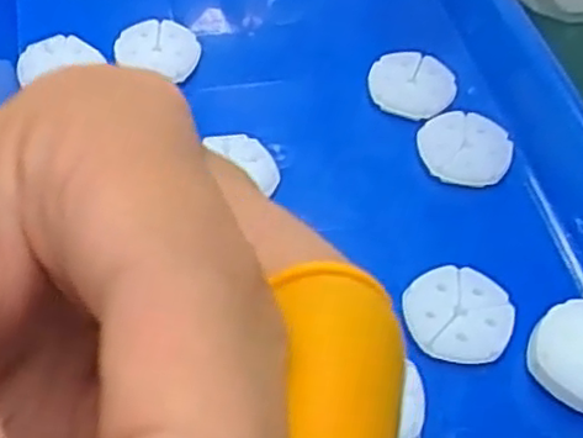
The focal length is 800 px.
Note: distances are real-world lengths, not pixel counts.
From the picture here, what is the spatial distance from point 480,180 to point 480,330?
0.07 metres

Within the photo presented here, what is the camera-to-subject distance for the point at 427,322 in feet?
0.93

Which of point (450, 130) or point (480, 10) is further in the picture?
point (480, 10)

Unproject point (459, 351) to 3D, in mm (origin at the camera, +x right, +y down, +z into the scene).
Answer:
(57, 45, 279)

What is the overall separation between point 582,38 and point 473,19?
6.6 centimetres

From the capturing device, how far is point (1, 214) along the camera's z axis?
101mm

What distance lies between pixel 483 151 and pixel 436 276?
71mm

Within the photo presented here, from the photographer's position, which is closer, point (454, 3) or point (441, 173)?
point (441, 173)

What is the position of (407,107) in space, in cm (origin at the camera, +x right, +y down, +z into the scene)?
(5.1, -4.9, 36.1)

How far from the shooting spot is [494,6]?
37.6cm

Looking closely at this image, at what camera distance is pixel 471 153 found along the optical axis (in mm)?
336

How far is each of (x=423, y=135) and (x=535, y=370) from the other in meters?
0.12

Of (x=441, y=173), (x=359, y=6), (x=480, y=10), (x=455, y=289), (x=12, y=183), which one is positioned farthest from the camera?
(x=359, y=6)

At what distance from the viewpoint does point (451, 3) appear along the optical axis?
0.40m

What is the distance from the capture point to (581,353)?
27.2 cm

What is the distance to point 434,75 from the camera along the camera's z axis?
0.37 m

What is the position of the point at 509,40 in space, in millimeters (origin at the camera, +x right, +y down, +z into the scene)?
(99, -81, 378)

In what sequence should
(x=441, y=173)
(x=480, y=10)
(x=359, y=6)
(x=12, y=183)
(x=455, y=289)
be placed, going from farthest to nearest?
(x=359, y=6), (x=480, y=10), (x=441, y=173), (x=455, y=289), (x=12, y=183)

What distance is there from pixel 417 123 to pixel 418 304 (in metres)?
0.10

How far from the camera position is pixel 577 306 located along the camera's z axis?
0.28 m

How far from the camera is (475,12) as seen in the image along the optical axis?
1.272 ft

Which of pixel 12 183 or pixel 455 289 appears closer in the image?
pixel 12 183
